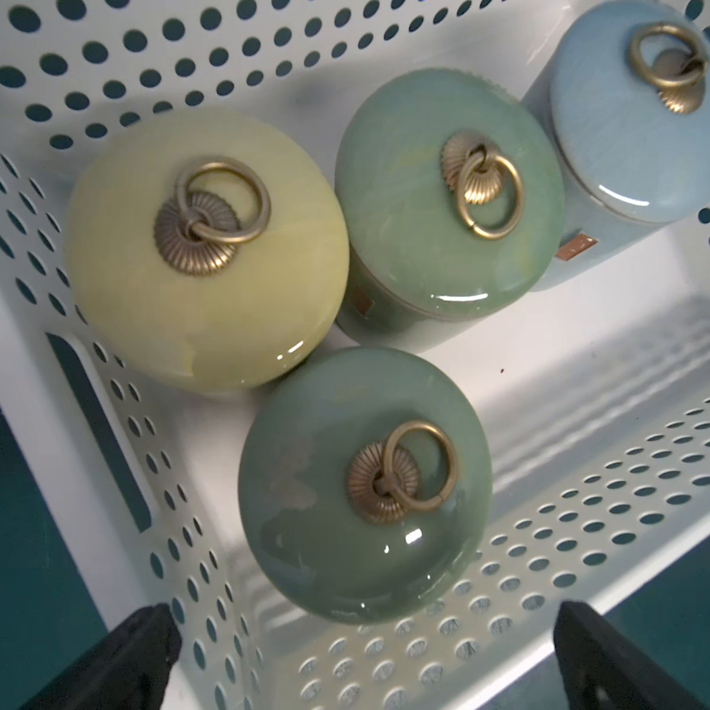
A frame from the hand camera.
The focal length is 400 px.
Leave the leftmost of the two items and take the other. Which one gets taken, the yellow canister at pixel <206, 252> or the pale blue canister at pixel <641, 117>?
Answer:
The pale blue canister.
If the yellow canister at pixel <206, 252> should be pushed away from the pale blue canister at pixel <641, 117>, do the fingers go on its left or right side in the camera image?
Answer:
Right.
